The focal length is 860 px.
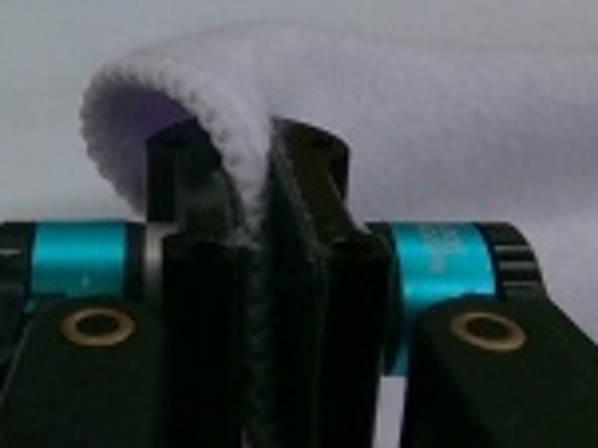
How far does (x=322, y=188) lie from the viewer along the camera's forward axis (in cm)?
9.1

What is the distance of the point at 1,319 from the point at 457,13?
8.63 inches

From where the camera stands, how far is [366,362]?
3.28 inches

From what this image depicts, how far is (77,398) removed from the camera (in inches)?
2.45

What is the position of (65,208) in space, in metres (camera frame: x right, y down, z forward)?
(-0.051, -0.003, 0.182)

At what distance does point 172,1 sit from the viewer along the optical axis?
0.763 feet

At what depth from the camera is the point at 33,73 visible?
201 mm

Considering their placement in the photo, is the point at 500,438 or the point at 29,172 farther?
the point at 29,172

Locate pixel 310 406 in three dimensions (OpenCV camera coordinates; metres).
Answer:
(0.001, 0.017, 0.084)

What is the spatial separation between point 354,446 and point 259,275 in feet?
0.064

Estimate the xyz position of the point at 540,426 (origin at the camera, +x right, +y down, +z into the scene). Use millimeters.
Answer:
(17, 14, 66)

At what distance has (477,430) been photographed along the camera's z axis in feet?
0.216

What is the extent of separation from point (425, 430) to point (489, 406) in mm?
10

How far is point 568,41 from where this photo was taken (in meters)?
0.278

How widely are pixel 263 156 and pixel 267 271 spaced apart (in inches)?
0.55

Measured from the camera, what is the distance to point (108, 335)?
7.2 cm

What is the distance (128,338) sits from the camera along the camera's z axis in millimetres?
69

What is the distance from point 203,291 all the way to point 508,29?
8.50 inches
